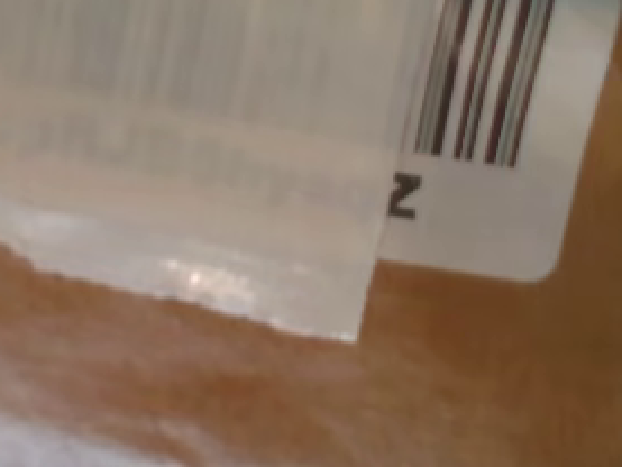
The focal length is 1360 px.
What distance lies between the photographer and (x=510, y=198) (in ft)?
0.462

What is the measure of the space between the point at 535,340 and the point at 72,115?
53mm

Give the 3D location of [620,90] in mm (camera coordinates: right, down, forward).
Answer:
(30, -14, 139)

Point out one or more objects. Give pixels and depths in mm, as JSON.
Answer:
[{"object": "white barcode label", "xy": [221, 113], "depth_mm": 140}]

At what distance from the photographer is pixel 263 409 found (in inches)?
5.81

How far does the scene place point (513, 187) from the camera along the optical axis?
14.1cm

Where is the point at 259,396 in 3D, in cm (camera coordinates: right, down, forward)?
(-0.6, 1.8, 14.7)

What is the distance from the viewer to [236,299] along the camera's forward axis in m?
0.144

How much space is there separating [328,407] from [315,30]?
4.0 centimetres

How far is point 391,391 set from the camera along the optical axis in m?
0.146

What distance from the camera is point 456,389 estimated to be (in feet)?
0.478

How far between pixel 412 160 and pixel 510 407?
28 millimetres

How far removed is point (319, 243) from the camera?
14.2 centimetres

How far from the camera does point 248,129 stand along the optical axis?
0.140 metres
